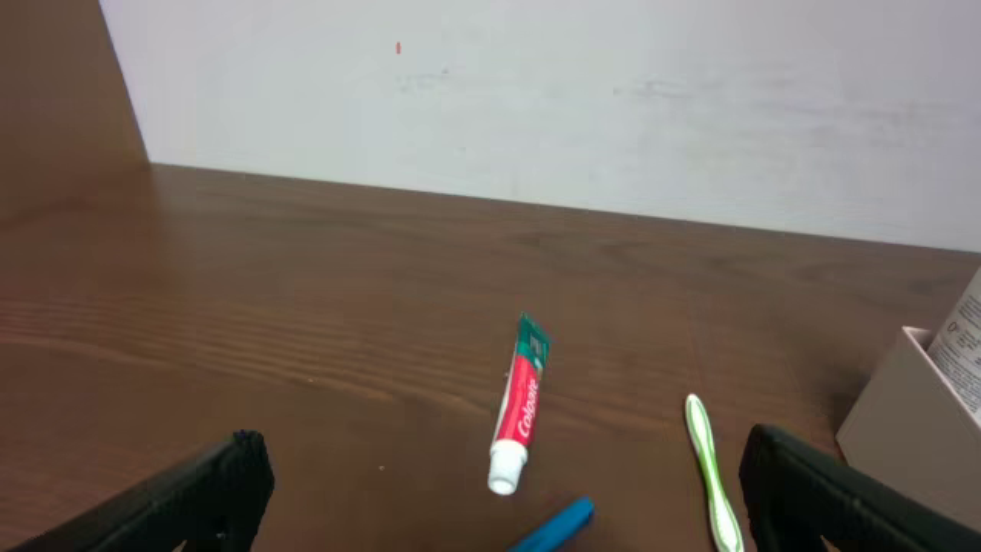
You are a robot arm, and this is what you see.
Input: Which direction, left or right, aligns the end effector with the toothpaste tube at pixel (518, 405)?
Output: Right
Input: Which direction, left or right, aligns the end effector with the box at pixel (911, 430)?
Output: Right
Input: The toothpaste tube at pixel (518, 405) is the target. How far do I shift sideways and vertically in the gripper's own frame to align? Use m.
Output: Right 0.015 m, down 0.133 m
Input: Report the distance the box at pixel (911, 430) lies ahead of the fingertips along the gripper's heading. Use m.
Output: About 0.121 m
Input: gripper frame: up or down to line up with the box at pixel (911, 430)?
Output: Down
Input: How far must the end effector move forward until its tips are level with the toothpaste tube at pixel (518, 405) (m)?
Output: About 0.170 m
